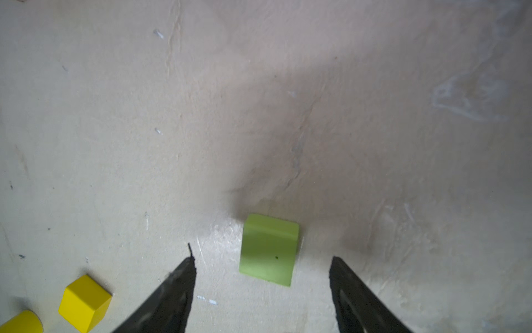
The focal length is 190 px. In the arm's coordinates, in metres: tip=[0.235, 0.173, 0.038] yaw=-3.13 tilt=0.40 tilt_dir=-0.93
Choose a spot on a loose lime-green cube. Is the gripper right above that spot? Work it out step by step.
Loose lime-green cube: pixel (269, 251)
Spot straight below the gripper: (264, 260)
Error right in the picture ≈ 0.003 m
Error up in the picture ≈ 0.006 m
Picture right, in the arm's axes = (cos(yaw), sin(yaw)) = (cos(-3.13), sin(-3.13)) = (-1.000, -0.012)
Picture up, in the arm's axes = (-sin(yaw), cos(yaw)) = (0.012, -1.000)
Move = error right · picture right + error up · picture up = 0.003 · (-1.000, -0.012) + 0.006 · (0.012, -1.000) = (-0.003, -0.006) m
Target = tip + move = (0.235, 0.173) + (-0.003, -0.006) = (0.232, 0.167) m
Distance to move = √((-0.003)² + (-0.006)²) = 0.007 m
Lined up (within 0.02 m)? 0.007 < 0.02, so yes
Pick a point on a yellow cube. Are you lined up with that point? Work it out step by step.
Yellow cube: pixel (85, 302)
Spot straight below the gripper: (264, 260)
Error right in the picture ≈ -0.145 m
Error up in the picture ≈ -0.057 m
Picture right, in the arm's axes = (cos(yaw), sin(yaw)) = (cos(-3.13), sin(-3.13)) = (-1.000, -0.012)
Picture up, in the arm's axes = (-sin(yaw), cos(yaw)) = (0.012, -1.000)
Move = error right · picture right + error up · picture up = -0.145 · (-1.000, -0.012) + (-0.057) · (0.012, -1.000) = (0.144, 0.059) m
Target = tip + move = (0.235, 0.173) + (0.144, 0.059) = (0.379, 0.232) m
Distance to move = √(0.144² + 0.059²) = 0.156 m
Lined up (within 0.02 m)? 0.156 ≥ 0.02, so no
